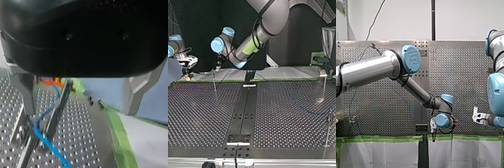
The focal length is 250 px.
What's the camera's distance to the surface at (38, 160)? around 35.4 centimetres
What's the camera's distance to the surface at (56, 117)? around 19.1 centimetres
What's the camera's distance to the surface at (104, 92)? around 76.3 centimetres
